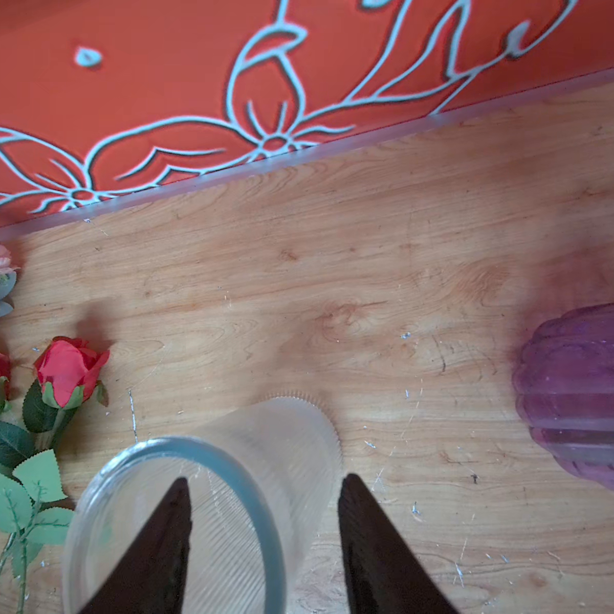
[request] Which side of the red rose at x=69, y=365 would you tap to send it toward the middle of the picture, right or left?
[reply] Left.
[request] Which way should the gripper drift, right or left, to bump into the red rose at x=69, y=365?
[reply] Left.
